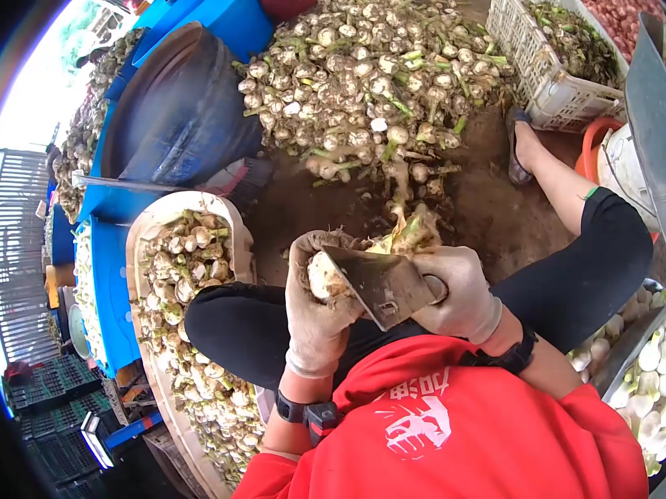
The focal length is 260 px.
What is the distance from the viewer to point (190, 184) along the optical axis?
678 millimetres

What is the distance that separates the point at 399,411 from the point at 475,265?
16.1cm

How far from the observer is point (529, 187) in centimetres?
54.3

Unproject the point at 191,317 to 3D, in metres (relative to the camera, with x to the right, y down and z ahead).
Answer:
(-0.255, 0.115, 0.390)

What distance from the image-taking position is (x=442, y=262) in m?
0.208

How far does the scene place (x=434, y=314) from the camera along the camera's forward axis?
0.210 meters

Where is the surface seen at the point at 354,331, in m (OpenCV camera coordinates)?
(0.035, 0.138, 0.415)

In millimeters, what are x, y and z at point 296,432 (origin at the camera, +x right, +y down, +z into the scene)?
(-55, 230, 261)

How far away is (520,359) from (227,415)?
752mm

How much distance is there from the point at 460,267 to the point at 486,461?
0.566 ft

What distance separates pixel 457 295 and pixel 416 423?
0.126 meters

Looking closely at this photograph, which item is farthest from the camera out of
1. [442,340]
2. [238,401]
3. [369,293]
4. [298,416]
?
[238,401]

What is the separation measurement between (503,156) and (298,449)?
0.819m

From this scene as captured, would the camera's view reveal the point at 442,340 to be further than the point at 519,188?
No

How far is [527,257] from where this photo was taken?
55.0cm

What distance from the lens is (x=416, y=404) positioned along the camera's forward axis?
0.210m

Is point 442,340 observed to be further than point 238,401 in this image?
No

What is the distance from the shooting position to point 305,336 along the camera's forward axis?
0.737 ft

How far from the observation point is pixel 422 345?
1.070ft

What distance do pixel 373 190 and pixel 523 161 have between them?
42.6 centimetres

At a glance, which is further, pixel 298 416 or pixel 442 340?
pixel 442 340

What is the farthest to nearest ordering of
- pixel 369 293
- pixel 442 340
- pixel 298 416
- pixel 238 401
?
pixel 238 401 > pixel 442 340 > pixel 298 416 > pixel 369 293

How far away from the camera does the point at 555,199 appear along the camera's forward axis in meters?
0.378
